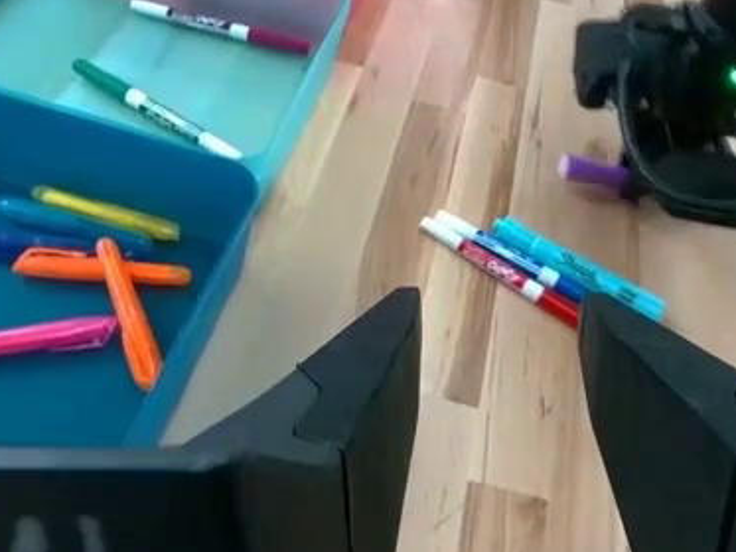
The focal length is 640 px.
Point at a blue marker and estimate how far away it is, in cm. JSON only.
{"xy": [575, 267], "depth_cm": 41.6}
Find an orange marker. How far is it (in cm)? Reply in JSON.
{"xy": [137, 332], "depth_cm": 32.8}
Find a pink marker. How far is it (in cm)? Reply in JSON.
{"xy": [79, 334], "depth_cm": 32.1}
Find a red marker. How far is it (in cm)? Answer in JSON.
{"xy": [492, 265], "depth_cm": 41.1}
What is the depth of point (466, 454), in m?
0.341
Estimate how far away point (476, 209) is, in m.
0.444
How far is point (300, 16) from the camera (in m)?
0.477
